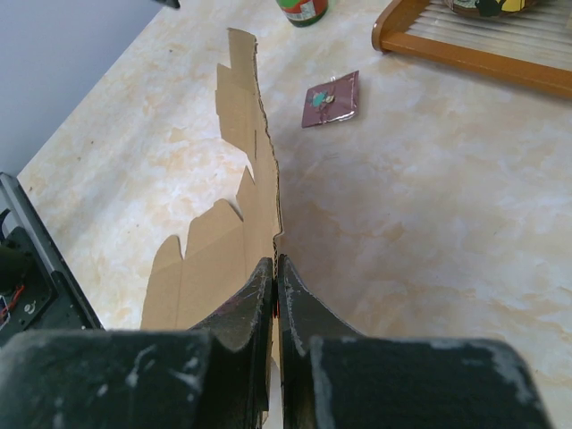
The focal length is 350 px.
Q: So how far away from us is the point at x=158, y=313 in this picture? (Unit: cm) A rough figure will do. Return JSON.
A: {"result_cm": 38}
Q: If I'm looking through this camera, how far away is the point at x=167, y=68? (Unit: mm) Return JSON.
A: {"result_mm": 604}
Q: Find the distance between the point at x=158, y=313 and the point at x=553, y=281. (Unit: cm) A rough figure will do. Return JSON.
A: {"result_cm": 36}
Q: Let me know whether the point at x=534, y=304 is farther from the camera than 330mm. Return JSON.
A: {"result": false}
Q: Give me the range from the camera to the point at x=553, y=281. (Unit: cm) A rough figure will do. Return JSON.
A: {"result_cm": 25}
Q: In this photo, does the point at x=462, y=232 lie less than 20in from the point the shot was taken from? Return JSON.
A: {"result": true}
